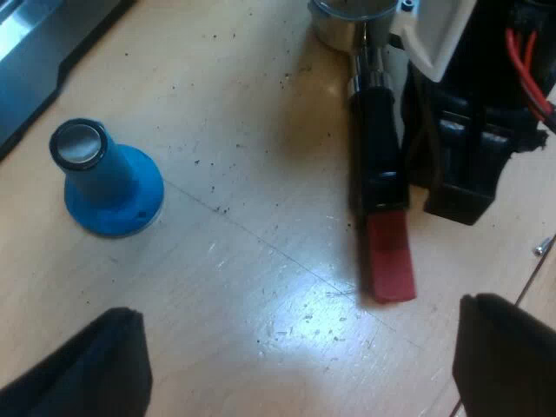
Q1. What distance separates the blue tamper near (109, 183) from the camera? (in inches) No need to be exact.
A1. 10 in

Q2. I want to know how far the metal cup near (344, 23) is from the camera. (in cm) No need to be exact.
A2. 29 cm

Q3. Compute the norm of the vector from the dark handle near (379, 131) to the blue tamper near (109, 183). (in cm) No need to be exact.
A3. 14 cm

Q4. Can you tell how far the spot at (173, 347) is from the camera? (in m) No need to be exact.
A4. 0.27 m

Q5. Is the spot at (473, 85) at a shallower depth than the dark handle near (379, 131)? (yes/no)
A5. yes

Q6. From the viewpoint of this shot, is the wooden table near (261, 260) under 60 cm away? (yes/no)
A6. yes

